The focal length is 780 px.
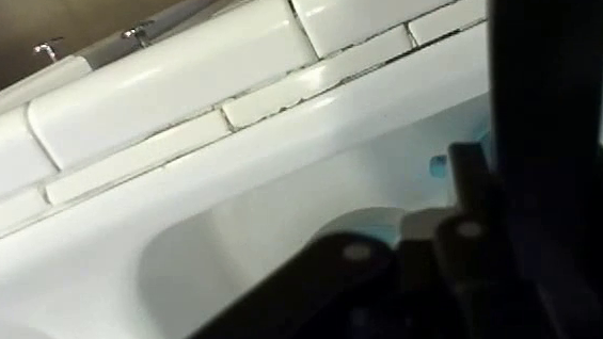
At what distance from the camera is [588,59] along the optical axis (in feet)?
0.433

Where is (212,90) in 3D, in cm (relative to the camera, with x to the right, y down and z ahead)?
(-4.8, -4.4, 43.4)

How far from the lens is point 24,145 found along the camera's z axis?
44.8 centimetres

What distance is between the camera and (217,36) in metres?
0.427

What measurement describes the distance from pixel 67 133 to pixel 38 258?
0.075 m

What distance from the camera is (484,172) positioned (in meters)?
0.149

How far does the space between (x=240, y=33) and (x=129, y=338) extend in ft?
0.700

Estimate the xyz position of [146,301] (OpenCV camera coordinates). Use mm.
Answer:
(-95, 82, 516)

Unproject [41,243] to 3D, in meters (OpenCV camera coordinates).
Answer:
(-0.143, 0.040, 0.462)

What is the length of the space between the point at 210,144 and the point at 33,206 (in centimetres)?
10.4

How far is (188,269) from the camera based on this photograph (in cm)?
60.3

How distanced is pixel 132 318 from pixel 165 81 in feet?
0.536

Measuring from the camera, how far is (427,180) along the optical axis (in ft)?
2.120

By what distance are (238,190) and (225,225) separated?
208 millimetres

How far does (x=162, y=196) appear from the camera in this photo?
1.486 ft

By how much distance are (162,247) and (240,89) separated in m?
0.144

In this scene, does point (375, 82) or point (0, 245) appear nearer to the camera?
point (375, 82)

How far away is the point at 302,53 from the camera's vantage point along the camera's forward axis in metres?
0.426

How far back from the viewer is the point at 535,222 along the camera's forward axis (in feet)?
0.462
